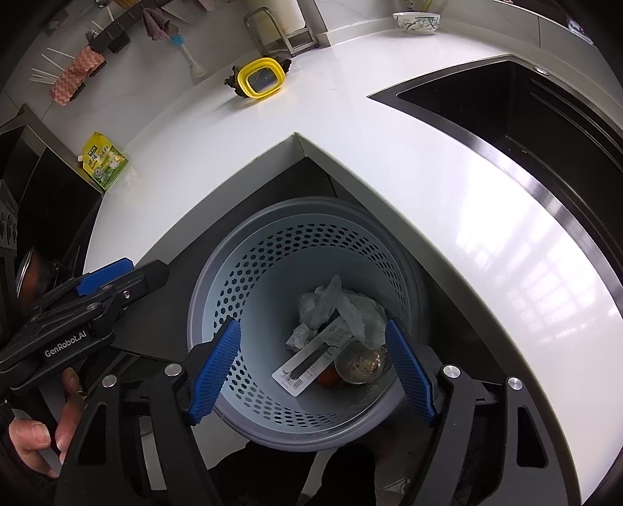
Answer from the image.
Question: How do the point at (175, 236) and the point at (139, 388) compare, which is closer to the camera?
[a] the point at (139, 388) [b] the point at (175, 236)
Answer: [a] the point at (139, 388)

Question: What distance separates the point at (160, 168) from the camera?
[a] 34.3 cm [b] 15.7 cm
Answer: [a] 34.3 cm

Question: Quick check: how far is the point at (236, 307) from the point at (160, 168)?
[a] 62.8 cm [b] 28.9 cm [c] 13.3 cm
Answer: [b] 28.9 cm

Question: How far does the point at (203, 253) lie from the point of view of this shot?
[a] 255.8 cm [b] 60.4 cm [c] 124.3 cm [d] 29.3 cm
Answer: [d] 29.3 cm

Question: Depth reading at the point at (327, 79)?
[a] 27.5 cm [b] 18.0 cm
Answer: [a] 27.5 cm

Question: the depth at the point at (384, 264)?
[a] 6.8 cm [b] 13.4 cm [c] 3.4 cm [d] 26.7 cm
Answer: [d] 26.7 cm

